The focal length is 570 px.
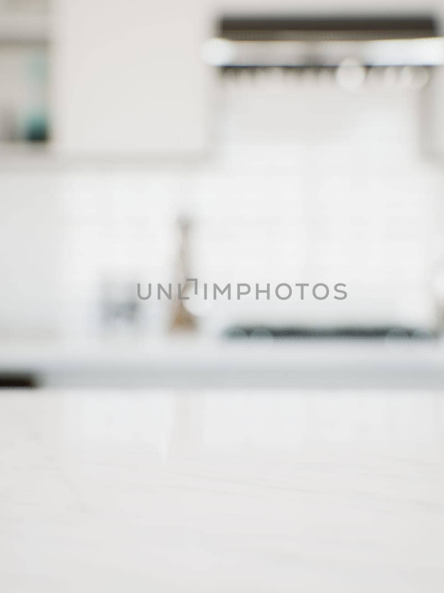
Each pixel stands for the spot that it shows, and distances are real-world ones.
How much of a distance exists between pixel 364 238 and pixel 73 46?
122cm

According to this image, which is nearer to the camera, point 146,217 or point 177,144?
point 177,144

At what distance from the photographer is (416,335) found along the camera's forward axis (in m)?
1.69

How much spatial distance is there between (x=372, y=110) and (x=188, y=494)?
2003mm

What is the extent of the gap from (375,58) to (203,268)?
95cm

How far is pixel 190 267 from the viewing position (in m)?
2.17

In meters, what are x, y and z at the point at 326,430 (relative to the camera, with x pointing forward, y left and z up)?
(0.59, -0.11, -0.14)

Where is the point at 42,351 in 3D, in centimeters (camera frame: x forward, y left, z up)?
(164, 51, -16)

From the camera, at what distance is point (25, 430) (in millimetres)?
601

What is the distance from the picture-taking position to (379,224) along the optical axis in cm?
216

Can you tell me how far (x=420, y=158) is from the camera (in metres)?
2.11

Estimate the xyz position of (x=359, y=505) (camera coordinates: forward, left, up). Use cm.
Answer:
(38, -9, -14)

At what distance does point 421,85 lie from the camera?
80.2 inches

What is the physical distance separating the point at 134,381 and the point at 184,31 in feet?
3.61

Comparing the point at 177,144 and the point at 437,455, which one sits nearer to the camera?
the point at 437,455

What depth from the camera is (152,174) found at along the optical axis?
7.12 feet

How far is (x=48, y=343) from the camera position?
1769mm

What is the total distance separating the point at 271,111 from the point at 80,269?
949 millimetres

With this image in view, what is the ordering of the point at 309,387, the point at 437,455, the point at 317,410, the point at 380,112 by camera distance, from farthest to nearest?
1. the point at 380,112
2. the point at 309,387
3. the point at 317,410
4. the point at 437,455

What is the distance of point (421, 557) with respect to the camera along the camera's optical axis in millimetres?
313

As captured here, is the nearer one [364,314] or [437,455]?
[437,455]

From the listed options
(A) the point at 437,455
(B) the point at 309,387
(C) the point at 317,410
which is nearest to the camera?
(A) the point at 437,455

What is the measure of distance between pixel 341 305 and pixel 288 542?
1884mm
